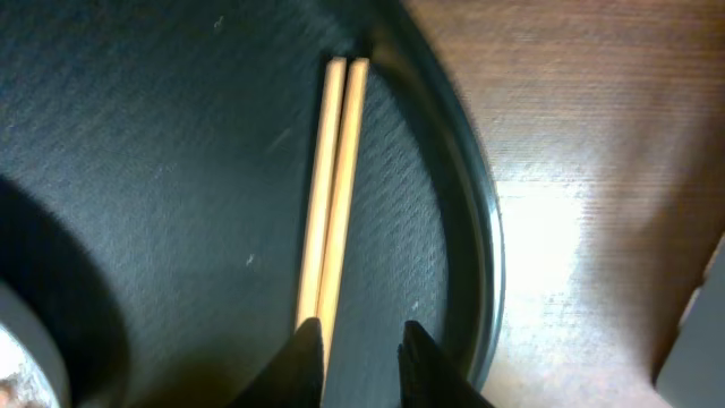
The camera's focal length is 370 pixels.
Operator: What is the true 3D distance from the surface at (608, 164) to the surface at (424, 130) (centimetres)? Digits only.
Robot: 8.0
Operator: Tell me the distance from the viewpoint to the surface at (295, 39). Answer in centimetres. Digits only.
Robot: 11.4
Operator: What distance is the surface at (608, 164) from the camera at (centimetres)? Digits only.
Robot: 14.5
